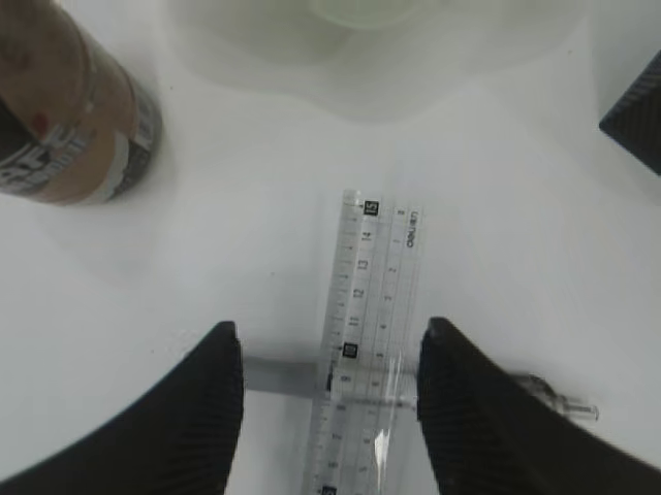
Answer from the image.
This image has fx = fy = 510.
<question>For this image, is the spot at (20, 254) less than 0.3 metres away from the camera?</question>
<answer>yes</answer>
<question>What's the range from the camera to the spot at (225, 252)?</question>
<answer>0.193 metres</answer>
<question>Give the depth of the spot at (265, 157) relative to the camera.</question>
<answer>0.196 metres</answer>
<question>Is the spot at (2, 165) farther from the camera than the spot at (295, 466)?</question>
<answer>no</answer>
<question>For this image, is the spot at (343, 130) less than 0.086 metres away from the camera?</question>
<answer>no</answer>
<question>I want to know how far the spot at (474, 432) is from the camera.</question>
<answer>0.082 metres</answer>
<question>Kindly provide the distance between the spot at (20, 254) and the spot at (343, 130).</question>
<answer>0.133 metres</answer>
